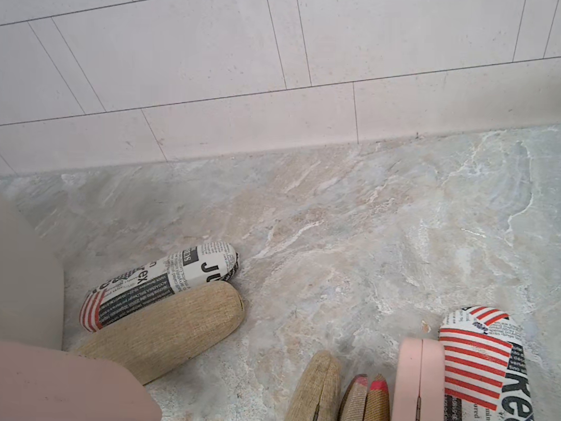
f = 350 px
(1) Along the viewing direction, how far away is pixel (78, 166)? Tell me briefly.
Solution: Pixel (78, 166) appears at a camera distance of 72.9 centimeters.
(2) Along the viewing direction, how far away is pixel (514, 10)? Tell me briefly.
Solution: Pixel (514, 10) appears at a camera distance of 42.1 centimeters.
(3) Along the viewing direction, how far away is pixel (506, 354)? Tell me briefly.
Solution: Pixel (506, 354) appears at a camera distance of 21.8 centimeters.
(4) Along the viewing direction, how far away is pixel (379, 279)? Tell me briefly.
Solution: Pixel (379, 279) appears at a camera distance of 34.4 centimeters.
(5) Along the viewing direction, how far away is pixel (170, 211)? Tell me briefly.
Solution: Pixel (170, 211) appears at a camera distance of 53.2 centimeters.
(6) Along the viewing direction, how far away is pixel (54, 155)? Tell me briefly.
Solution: Pixel (54, 155) appears at a camera distance of 72.4 centimeters.
